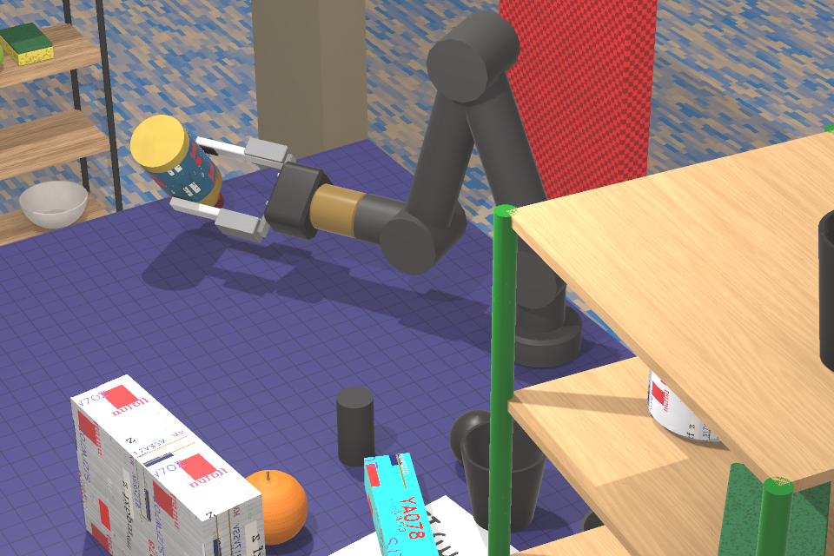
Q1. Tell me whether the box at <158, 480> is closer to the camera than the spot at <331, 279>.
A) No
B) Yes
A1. B

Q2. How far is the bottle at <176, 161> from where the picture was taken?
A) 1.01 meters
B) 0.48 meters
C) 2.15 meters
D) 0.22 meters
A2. C

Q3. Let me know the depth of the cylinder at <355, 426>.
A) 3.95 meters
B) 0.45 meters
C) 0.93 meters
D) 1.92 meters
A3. D

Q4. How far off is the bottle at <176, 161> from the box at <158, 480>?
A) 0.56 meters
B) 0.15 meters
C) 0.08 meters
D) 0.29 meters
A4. A

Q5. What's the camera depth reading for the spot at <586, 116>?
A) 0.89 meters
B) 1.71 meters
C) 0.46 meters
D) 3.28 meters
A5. D

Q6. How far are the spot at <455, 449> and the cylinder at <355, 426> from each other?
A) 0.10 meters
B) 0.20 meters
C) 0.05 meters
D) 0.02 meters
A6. A

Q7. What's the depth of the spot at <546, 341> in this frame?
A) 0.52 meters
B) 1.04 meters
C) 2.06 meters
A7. C

